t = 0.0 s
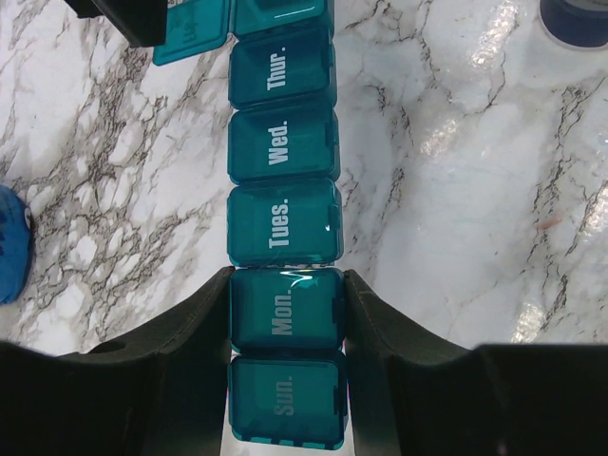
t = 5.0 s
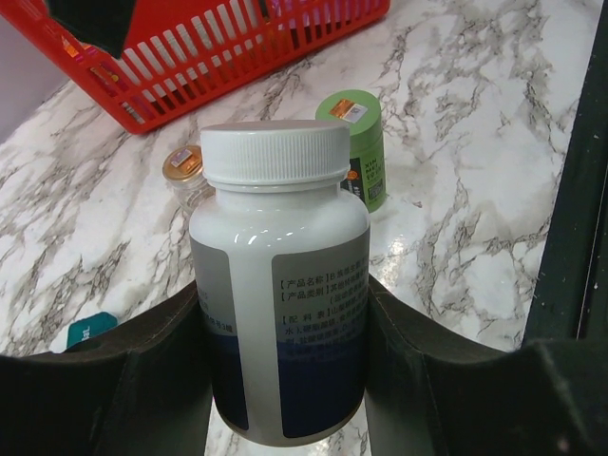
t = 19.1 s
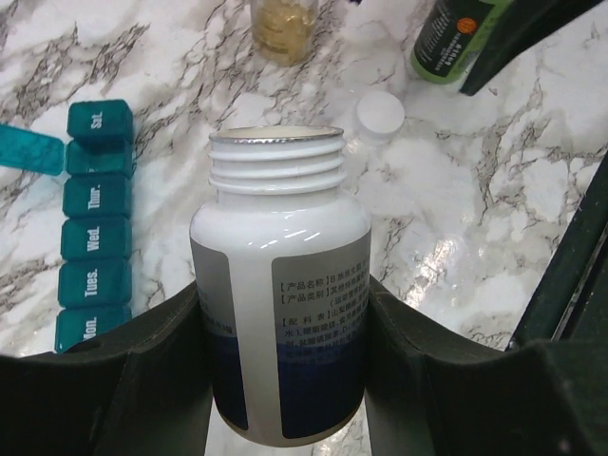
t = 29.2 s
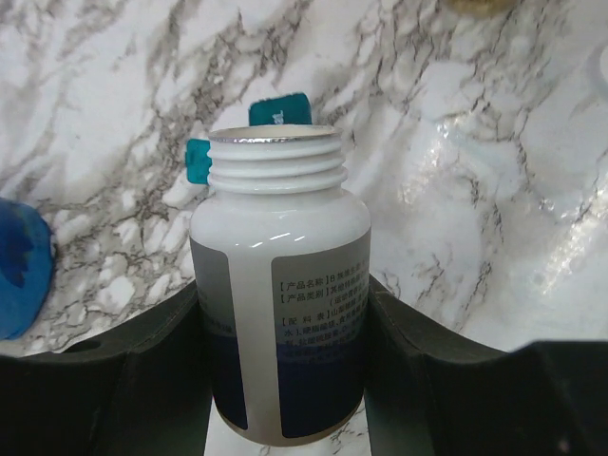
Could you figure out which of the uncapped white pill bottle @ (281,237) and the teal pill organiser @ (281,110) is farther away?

The teal pill organiser

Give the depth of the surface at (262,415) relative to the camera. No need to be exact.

10 cm

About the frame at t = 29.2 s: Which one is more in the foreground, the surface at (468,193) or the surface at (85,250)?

The surface at (468,193)

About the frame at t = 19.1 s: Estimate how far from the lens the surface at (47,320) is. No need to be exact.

24 cm

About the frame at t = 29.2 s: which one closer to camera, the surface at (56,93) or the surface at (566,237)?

The surface at (566,237)

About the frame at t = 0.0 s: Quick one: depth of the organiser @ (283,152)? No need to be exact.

13 cm

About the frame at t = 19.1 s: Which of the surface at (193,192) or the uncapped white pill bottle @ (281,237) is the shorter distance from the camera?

The uncapped white pill bottle @ (281,237)

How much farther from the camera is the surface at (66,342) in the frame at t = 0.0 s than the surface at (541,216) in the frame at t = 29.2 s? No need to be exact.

8 cm

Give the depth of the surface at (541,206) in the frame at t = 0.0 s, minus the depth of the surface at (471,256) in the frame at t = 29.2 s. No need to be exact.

-3 cm

